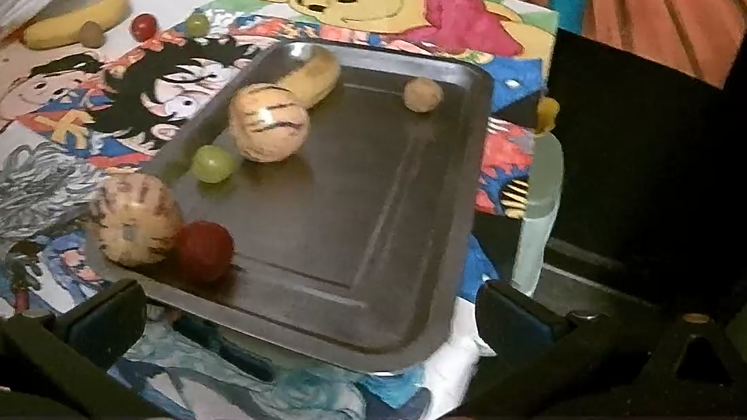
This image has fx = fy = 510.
Query: With only rightward moves allowed in the camera's view, which of the little round brown fruit @ 420,95 or the small dark red round fruit @ 203,246 should be moved to close the gap between them?
Result: the small dark red round fruit
Query: If this photo were flipped left-to-right, on which side would the small dark red round fruit @ 203,246 appear, right or left?
Result: right
